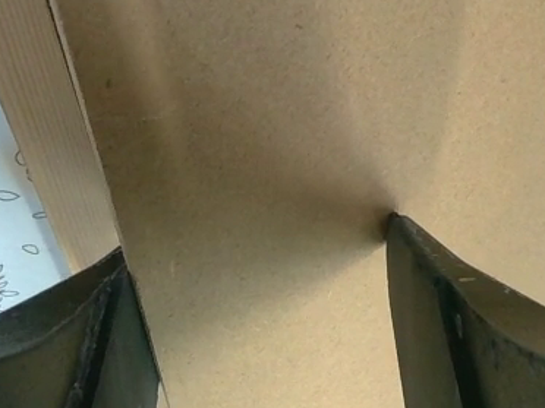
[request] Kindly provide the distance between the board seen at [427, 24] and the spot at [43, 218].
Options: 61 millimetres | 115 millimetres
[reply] 115 millimetres
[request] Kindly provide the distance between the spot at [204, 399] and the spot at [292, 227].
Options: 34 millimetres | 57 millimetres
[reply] 57 millimetres
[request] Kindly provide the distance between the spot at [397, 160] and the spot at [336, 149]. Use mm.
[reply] 22 millimetres
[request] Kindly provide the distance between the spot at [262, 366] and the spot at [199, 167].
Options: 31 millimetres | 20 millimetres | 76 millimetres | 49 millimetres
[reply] 76 millimetres
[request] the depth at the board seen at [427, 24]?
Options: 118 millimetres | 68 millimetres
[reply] 118 millimetres
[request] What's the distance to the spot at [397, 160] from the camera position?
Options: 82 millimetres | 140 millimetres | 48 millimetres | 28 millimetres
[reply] 140 millimetres
